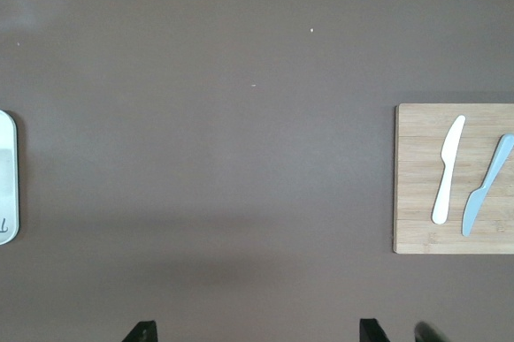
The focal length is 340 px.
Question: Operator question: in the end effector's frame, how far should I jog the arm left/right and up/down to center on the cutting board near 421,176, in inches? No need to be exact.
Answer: Right 9 in / up 2 in

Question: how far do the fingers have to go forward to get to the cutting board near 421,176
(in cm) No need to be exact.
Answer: 38 cm

